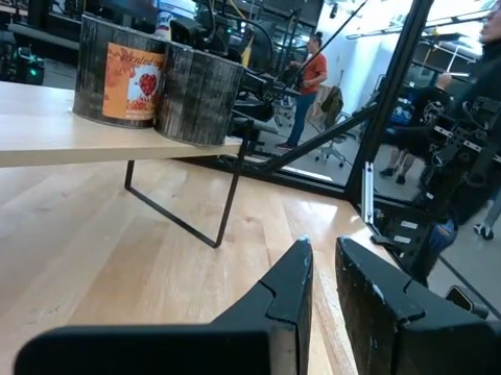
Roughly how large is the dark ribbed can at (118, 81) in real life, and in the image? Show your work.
True size ≈ 8.8 cm
Edges: (113, 124), (125, 27)
Size in the image = √((125 - 113)² + (124 - 27)²) = 98 px
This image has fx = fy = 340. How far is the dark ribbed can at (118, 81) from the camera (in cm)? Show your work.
Depth = focal length · true size / size in the image = 340 · 8.8 / 98 = 30.5 cm
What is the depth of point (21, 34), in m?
0.93
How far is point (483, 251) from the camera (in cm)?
355.4
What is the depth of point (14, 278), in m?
0.30
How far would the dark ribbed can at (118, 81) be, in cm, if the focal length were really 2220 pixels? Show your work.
Depth = focal length · true size / size in the image = 2220 · 8.8 / 98 = 199.3 cm
